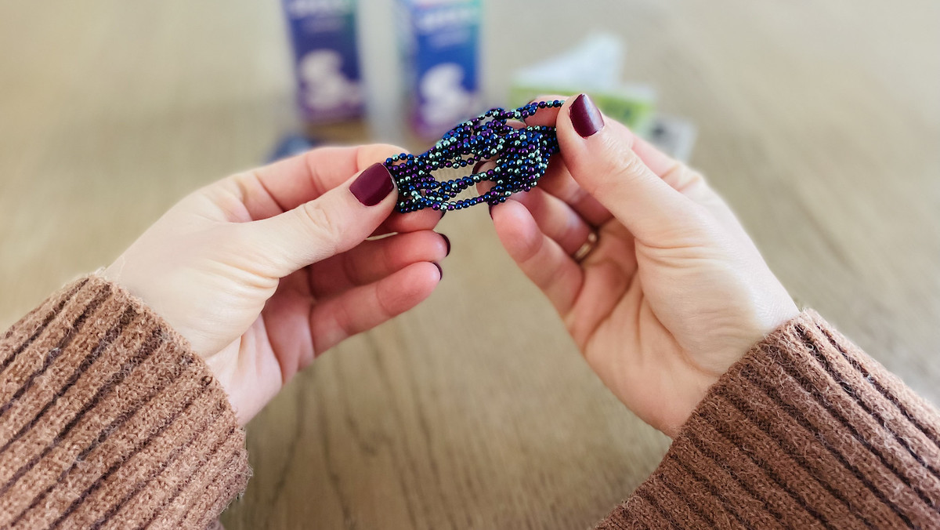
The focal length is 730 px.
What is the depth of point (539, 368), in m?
0.35
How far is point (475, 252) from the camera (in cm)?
40.3
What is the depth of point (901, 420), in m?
0.25
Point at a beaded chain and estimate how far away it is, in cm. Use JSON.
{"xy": [473, 151], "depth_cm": 28.8}
